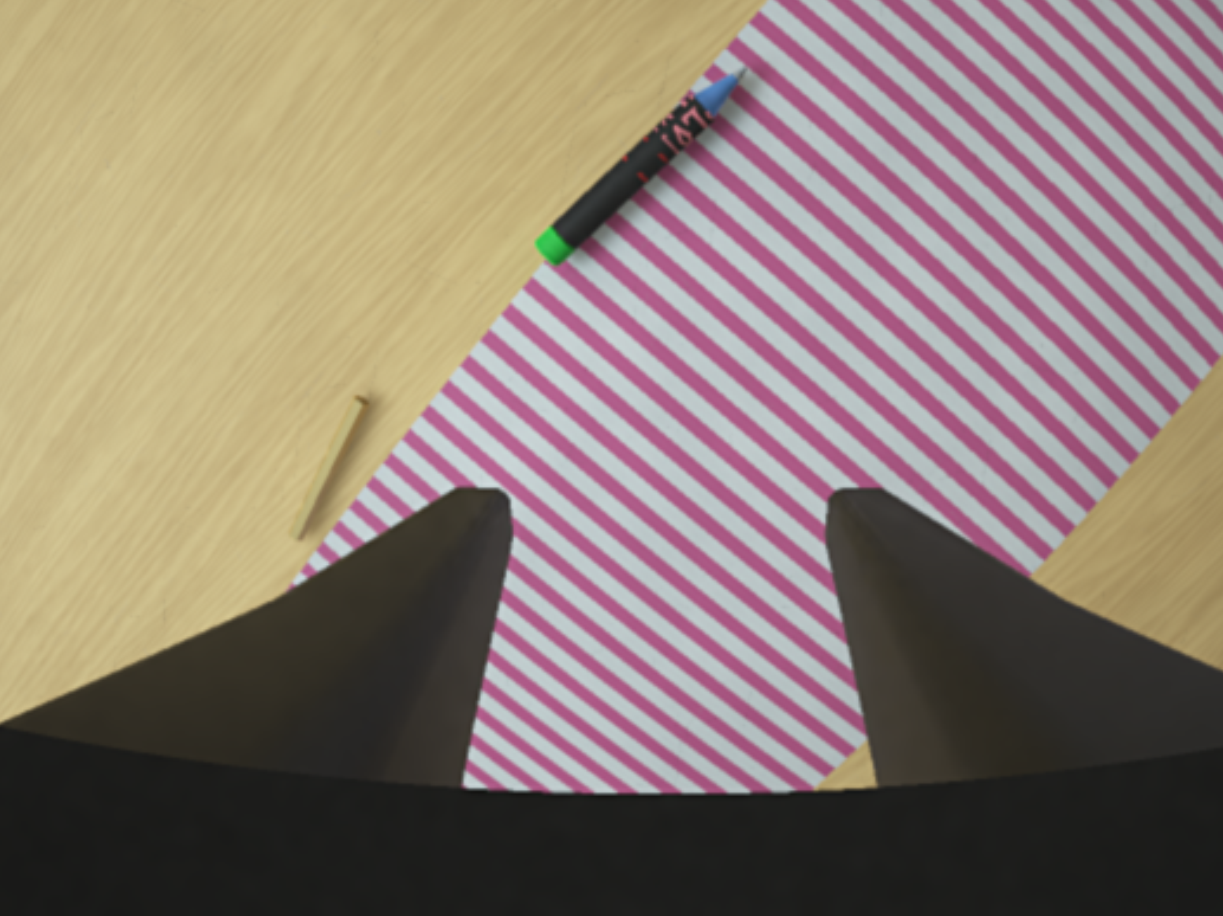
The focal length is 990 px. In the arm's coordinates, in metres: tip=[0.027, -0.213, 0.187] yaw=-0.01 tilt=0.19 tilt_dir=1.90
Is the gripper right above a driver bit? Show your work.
Driver bit: at (327, 467)
Spot straight below the gripper: (713, 292)
Offset right in the picture ≈ -0.164 m
Offset up in the picture ≈ -0.076 m
Picture right, in the arm's axes = (cos(yaw), sin(yaw)) = (cos(-0.01), sin(-0.01)) = (1.000, -0.010)
Picture up, in the arm's axes = (-sin(yaw), cos(yaw)) = (0.010, 1.000)
Move = offset right · picture right + offset up · picture up = -0.164 · (1.000, -0.010) + (-0.076) · (0.010, 1.000) = (-0.165, -0.074) m
Target = tip + move = (0.027, -0.213) + (-0.165, -0.074) = (-0.138, -0.287) m
Distance to move = √((-0.165)² + (-0.074)²) = 0.181 m
Lined up (within 0.02 m)? 0.181 ≥ 0.02, so no
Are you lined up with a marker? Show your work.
Marker: at (635, 171)
Spot straight below the gripper: (713, 292)
Offset right in the picture ≈ -0.029 m
Offset up in the picture ≈ 0.047 m
Picture right, in the arm's axes = (cos(yaw), sin(yaw)) = (cos(-0.01), sin(-0.01)) = (1.000, -0.010)
Picture up, in the arm's axes = (-sin(yaw), cos(yaw)) = (0.010, 1.000)
Move = offset right · picture right + offset up · picture up = -0.029 · (1.000, -0.010) + 0.047 · (0.010, 1.000) = (-0.029, 0.047) m
Target = tip + move = (0.027, -0.213) + (-0.029, 0.047) = (-0.002, -0.166) m
Distance to move = √((-0.029)² + 0.047²) = 0.055 m
Lined up (within 0.02 m)? 0.055 ≥ 0.02, so no
